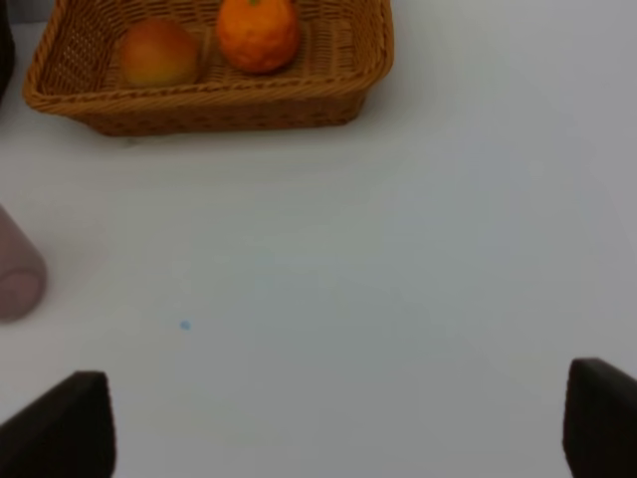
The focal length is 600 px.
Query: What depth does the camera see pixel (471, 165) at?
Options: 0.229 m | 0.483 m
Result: 0.483 m
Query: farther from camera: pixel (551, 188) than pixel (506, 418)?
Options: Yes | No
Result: Yes
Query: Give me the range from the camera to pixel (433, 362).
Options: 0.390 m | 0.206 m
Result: 0.390 m
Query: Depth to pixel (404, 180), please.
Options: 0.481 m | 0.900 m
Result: 0.481 m
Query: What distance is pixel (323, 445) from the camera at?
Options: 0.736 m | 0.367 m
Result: 0.367 m
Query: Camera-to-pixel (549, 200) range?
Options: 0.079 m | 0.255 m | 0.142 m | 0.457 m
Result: 0.457 m
